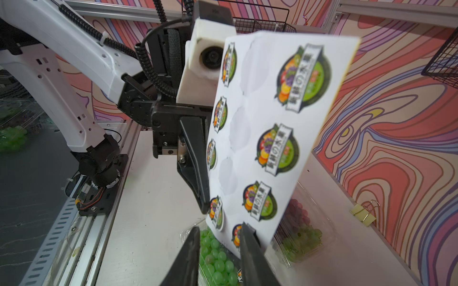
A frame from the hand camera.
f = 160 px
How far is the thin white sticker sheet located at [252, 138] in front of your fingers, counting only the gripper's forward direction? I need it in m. About 0.010 m.
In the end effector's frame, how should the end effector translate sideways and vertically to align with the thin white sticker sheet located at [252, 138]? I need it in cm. It's 1.5 cm to the right and 5.4 cm up in the gripper's frame.
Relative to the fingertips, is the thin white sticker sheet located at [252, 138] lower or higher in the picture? In the picture, the thin white sticker sheet located at [252, 138] appears higher than the fingertips.
